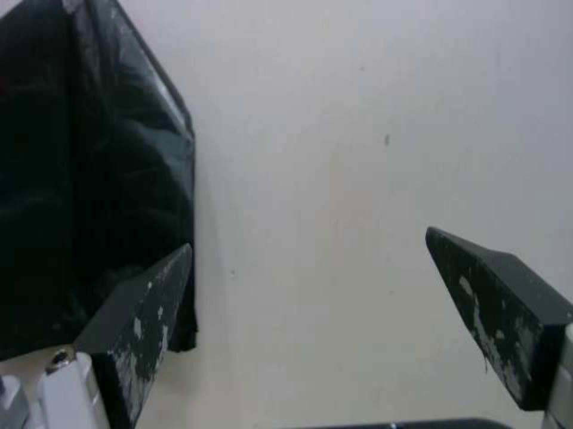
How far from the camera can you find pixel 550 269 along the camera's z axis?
0.466m

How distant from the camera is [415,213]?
0.447 meters

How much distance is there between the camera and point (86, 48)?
14.07 inches

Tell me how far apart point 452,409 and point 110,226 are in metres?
0.565

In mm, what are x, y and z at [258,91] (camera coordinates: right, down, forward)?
(-42, -136, 421)

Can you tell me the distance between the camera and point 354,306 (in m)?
0.454

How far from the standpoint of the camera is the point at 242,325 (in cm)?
44.8

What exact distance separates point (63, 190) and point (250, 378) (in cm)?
33.1

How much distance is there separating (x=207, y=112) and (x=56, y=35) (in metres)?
0.190

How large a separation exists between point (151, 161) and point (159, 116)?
0.146 ft

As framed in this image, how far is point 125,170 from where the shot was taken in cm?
36.2

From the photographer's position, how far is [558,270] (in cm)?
46.7

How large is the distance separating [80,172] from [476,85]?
1.863 feet

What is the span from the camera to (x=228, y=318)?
44.6 centimetres

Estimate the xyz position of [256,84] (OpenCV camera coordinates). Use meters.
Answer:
(-0.043, -0.143, 0.420)

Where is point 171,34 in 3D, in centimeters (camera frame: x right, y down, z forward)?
(-16.5, -19.5, 41.0)

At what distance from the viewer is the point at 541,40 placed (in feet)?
1.431

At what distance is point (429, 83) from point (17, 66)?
548 millimetres
